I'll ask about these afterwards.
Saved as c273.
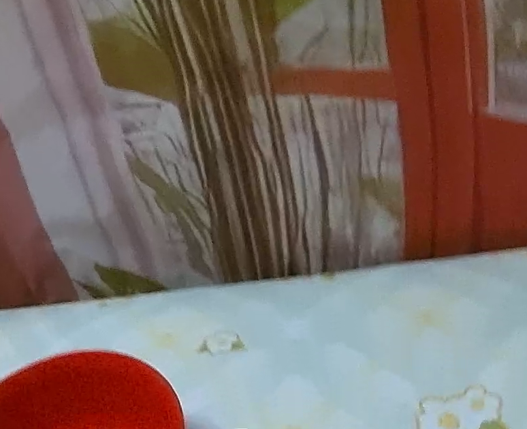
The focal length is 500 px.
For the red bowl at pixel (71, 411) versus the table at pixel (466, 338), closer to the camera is the red bowl.
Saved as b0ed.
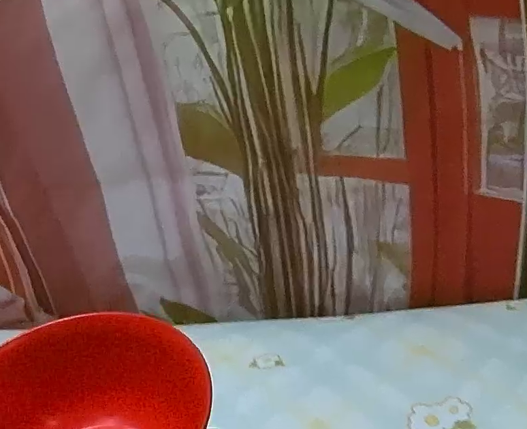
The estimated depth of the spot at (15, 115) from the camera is 45 cm.
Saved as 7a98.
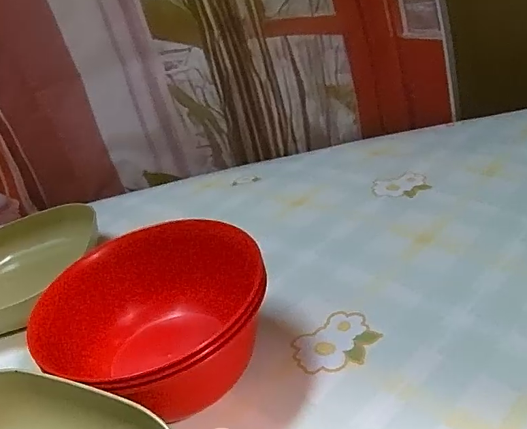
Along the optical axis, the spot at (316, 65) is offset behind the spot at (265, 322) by 23 cm.
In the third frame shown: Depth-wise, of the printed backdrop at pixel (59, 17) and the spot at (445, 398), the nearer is the spot at (445, 398).
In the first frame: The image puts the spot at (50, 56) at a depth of 33 cm.
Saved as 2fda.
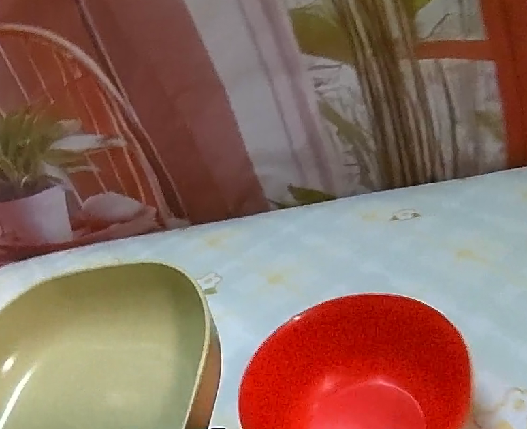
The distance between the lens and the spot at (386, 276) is 38 cm.
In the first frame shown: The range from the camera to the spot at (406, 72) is 31 cm.
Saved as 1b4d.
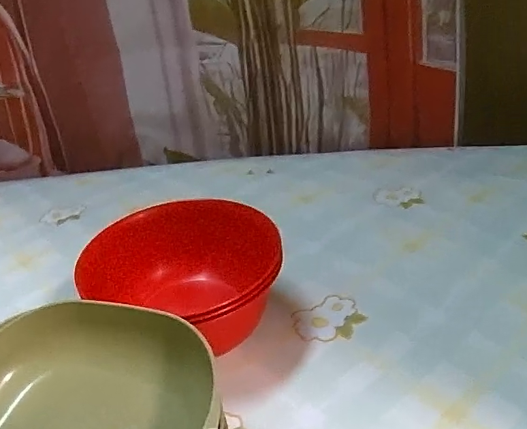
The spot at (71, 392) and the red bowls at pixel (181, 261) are 14 cm apart.
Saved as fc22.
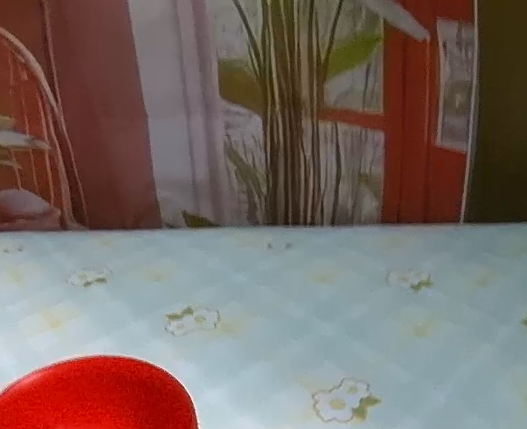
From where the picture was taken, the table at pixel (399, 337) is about 39 cm away.
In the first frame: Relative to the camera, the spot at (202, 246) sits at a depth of 40 cm.
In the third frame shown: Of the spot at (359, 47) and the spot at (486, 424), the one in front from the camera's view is the spot at (486, 424).
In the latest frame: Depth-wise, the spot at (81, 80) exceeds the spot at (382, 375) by 25 cm.
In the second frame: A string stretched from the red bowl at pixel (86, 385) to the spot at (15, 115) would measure 35 cm.
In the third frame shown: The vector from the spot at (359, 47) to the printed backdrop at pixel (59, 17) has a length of 32 cm.
